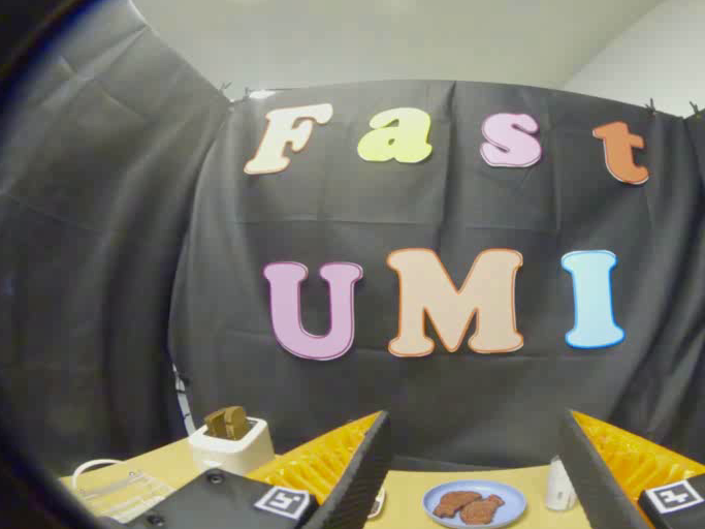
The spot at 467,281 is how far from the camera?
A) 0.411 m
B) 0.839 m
B
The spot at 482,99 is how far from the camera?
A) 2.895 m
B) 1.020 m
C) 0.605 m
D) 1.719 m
B
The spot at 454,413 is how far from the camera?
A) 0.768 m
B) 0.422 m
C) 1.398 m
A
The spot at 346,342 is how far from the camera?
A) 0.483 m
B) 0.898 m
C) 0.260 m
B
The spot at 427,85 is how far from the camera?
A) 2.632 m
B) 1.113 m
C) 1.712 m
B
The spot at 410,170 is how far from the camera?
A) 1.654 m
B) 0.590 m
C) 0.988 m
C
